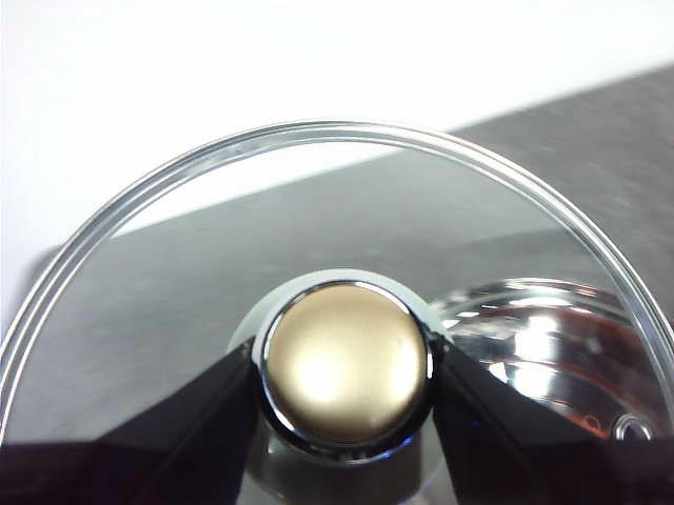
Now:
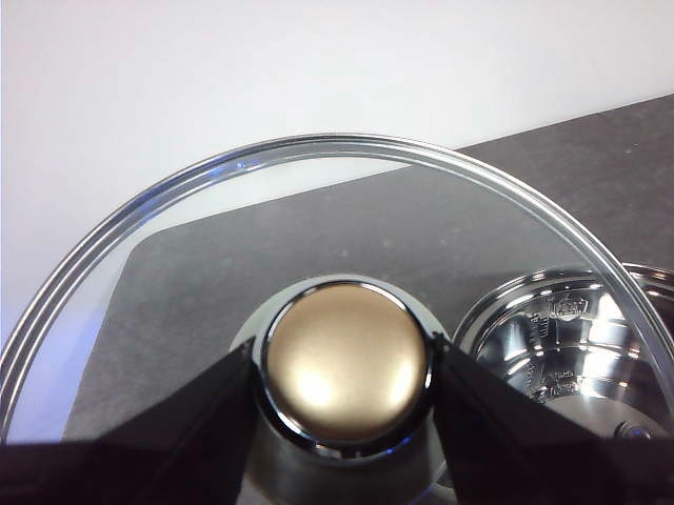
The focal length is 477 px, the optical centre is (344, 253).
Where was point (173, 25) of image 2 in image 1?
[67, 24]
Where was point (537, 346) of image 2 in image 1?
hidden
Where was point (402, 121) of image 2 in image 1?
hidden
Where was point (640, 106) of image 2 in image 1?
[565, 104]
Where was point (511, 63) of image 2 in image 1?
[437, 63]
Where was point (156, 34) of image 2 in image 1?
[48, 34]
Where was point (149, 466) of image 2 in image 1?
on the gripper
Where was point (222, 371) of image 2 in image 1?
on the gripper
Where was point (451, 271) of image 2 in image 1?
hidden
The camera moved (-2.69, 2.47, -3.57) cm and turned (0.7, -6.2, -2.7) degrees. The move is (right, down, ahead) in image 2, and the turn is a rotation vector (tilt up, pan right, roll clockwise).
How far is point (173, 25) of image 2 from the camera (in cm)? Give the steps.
Match in image 1: (67, 24)
Lens distortion: small
With the camera's turn undone = (67, 24) rotated by (-0.7, 6.2, 2.7) degrees = (144, 32)
Shift in x = 144 − 173 = -29 px
Pixels from centre = 144 − 344 = -200 px
Depth = (focal length × move right − pixels from centre × move ahead) / shift = (477 × (-2.69) − (-200) × (-3.57)) / (-29) = (-1283.13 − 714) / (-29) = -1997.13 / (-29) = 68.9 cm
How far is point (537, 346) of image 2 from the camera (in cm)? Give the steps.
Match in image 1: hidden, so can't triangulate
Depth by eye ≈ 42.7 cm
